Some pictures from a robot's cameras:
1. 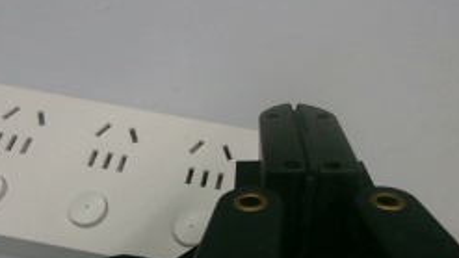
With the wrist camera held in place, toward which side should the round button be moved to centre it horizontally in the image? right
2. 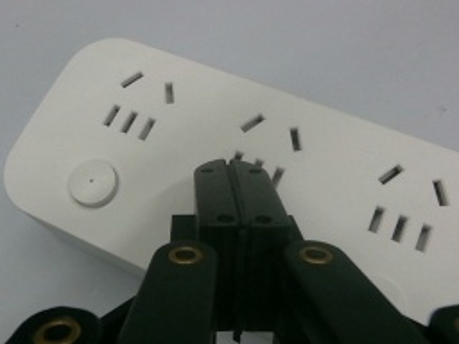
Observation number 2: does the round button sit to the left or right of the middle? left
